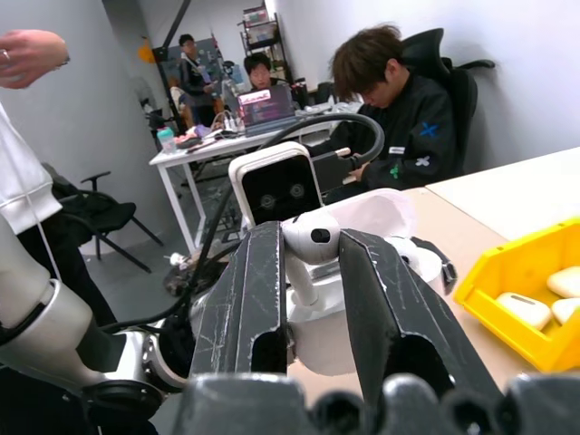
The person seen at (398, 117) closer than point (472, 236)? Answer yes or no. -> no
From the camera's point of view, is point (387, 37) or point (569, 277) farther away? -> point (387, 37)
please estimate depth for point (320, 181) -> approximately 7.9 inches
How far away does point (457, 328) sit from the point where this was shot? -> approximately 2.5 inches
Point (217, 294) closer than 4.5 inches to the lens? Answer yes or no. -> yes
